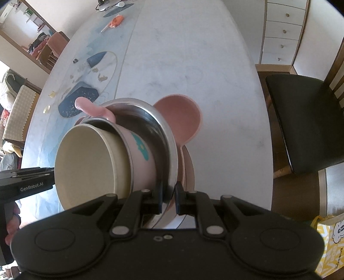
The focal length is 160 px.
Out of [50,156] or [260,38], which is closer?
[50,156]

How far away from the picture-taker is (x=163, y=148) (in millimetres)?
152

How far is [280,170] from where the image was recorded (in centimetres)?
60.6

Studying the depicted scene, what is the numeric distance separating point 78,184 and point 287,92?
2.396ft

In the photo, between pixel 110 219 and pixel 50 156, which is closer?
pixel 110 219

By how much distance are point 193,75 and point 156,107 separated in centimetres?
12.9

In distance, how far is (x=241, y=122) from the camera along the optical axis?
233 mm

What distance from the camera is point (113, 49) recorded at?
0.410m

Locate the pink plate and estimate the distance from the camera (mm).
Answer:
(181,113), 202 mm

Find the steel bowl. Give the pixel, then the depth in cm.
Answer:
(150,120), 16.1 cm

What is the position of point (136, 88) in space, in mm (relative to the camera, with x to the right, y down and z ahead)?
(-68, -124, 320)

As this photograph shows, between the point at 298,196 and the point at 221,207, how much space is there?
3.387 feet

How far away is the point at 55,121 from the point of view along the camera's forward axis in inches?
15.75

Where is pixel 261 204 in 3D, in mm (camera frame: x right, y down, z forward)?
(132, 82, 190)

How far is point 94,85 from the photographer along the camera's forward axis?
1.236 feet

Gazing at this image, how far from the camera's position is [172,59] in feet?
1.038

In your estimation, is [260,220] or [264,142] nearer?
[260,220]

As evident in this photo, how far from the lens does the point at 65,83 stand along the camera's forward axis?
0.448 meters

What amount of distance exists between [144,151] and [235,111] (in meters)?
0.173
